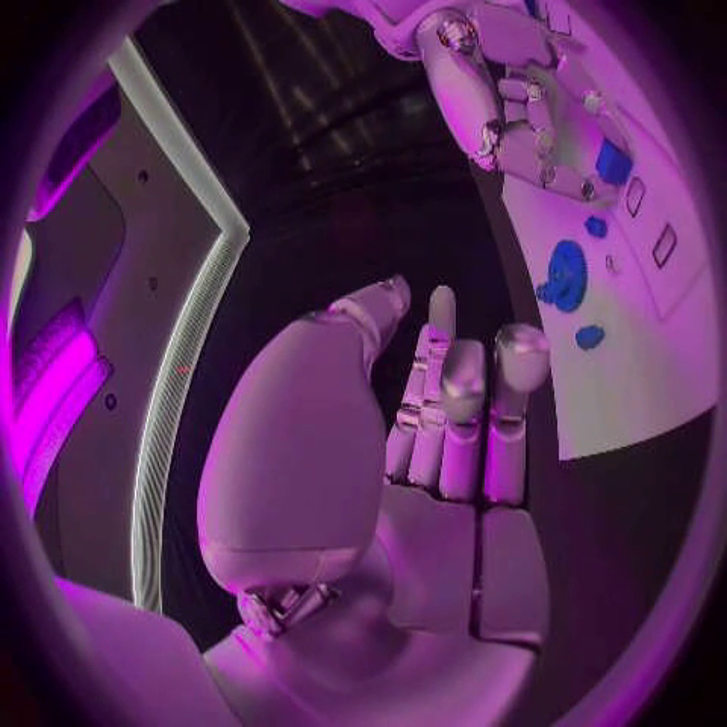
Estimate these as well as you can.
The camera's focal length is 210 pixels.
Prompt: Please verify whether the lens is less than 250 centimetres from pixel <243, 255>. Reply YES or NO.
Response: YES

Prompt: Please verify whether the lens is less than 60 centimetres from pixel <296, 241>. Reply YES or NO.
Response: NO

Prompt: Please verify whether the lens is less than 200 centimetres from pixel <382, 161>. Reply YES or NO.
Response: YES

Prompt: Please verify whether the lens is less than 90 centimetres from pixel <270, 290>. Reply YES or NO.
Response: NO

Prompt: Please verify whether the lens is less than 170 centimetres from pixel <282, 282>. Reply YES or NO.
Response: YES

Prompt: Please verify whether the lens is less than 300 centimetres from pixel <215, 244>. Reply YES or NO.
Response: YES

